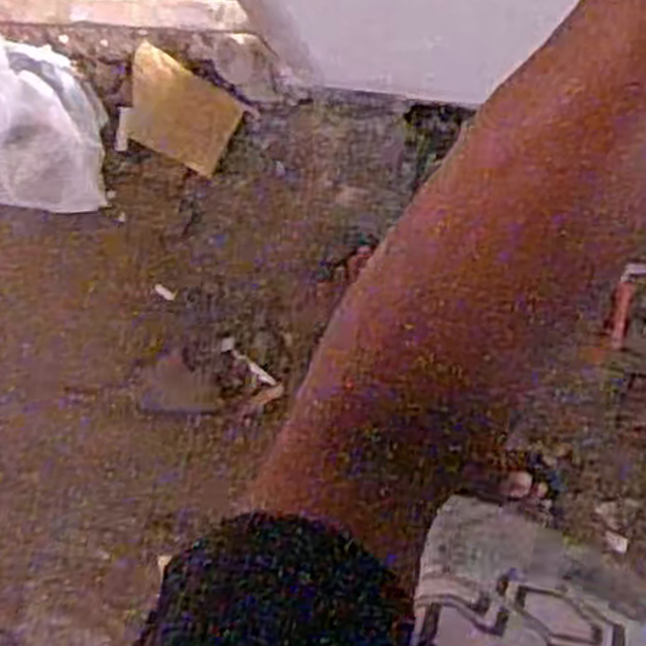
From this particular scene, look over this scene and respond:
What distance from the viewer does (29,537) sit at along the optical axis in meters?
1.50

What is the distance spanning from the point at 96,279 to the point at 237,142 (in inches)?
11.39

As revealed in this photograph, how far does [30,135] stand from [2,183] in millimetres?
83

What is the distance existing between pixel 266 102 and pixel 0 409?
580mm

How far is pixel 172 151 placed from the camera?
141.1 cm

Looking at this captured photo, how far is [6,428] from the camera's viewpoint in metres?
1.46

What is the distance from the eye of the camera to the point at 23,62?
135.3 cm

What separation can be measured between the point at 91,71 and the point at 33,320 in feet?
1.21

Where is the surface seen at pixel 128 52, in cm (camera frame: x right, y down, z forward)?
(-27.6, -38.3, 139.1)

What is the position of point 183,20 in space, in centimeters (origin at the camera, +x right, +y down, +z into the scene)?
(-18.1, -39.0, 126.6)

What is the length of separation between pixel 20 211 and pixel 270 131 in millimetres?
383

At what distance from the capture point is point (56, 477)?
1.50 m

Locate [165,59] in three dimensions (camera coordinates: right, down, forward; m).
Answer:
(-0.213, -0.356, 1.330)

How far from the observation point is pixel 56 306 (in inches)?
57.56

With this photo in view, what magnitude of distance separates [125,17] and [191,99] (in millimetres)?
167

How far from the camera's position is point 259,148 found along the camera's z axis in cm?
139.0

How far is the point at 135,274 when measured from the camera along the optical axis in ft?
4.81

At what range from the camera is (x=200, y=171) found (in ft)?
4.67
